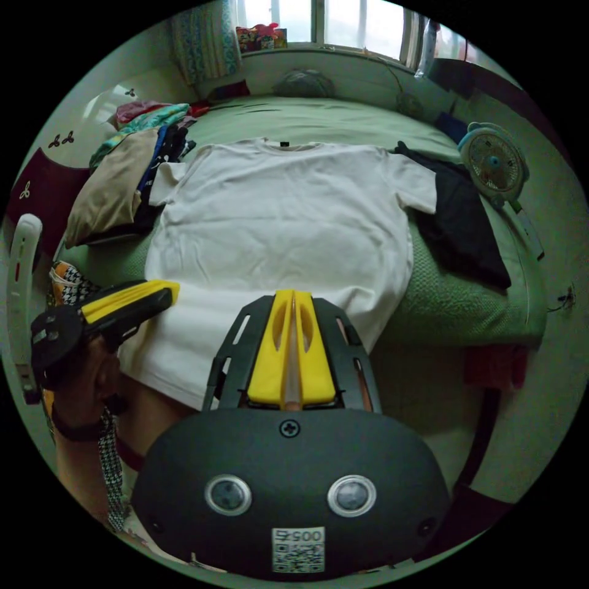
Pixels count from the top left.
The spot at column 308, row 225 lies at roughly 26.5 cm from the camera.
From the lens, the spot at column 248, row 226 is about 27.2 cm away.
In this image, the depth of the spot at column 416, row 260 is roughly 24.4 cm.
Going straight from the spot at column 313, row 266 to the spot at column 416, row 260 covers 17.7 cm.
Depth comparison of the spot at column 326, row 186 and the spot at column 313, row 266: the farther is the spot at column 326, row 186.
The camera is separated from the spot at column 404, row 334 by 26.9 cm.
